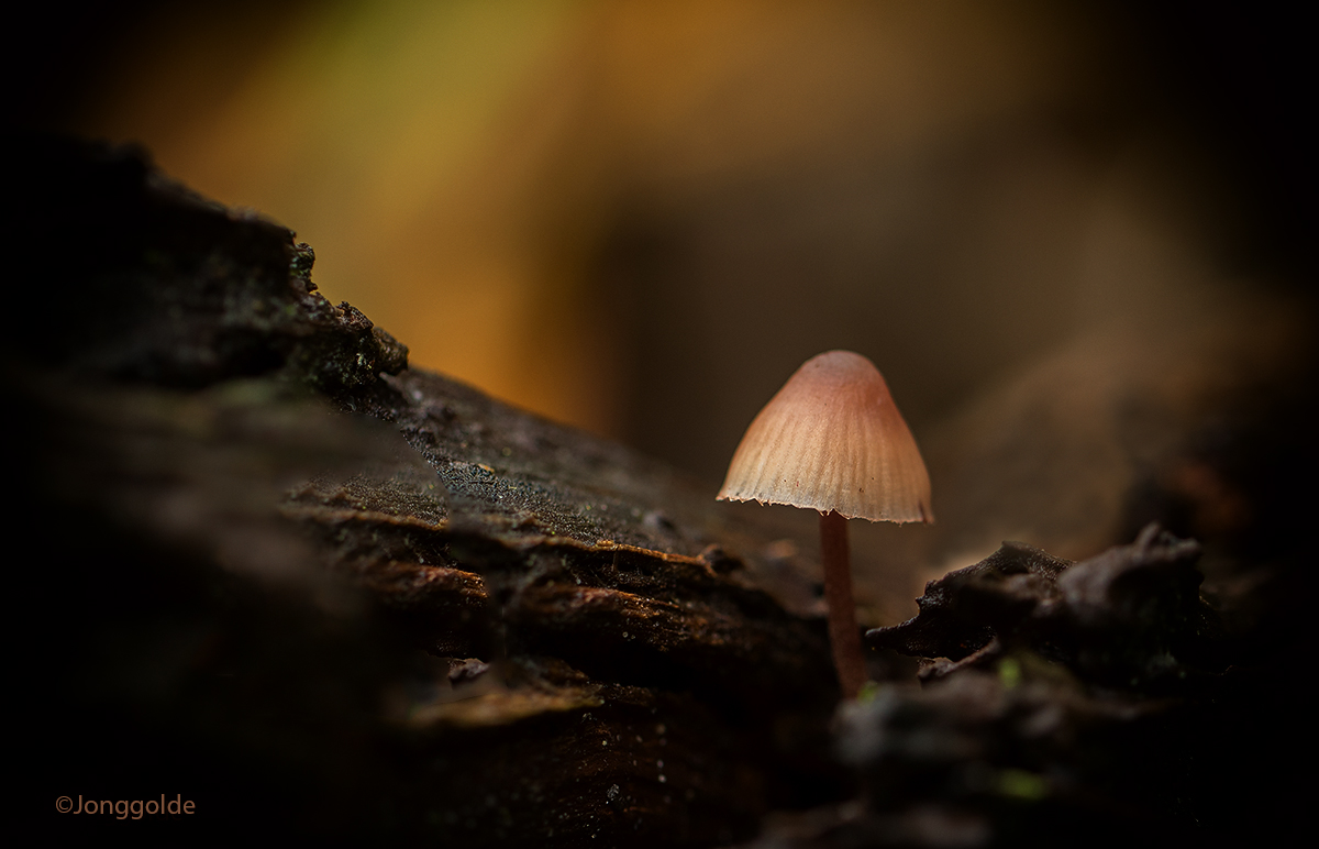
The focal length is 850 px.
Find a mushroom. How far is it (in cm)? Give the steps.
Pixel: (833, 473)
Edge pixels: (820, 354), (855, 695)
Size in the image = sqrt((855 - 820)^2 + (695 - 354)^2) = 343 px
True size ≈ 3.1 cm
Distance = focal length * true size / size in the image = 850 * 3.1 / 343 = 7.7 cm
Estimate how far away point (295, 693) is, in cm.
4.9
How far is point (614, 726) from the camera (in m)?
0.068
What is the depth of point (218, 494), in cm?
4.7
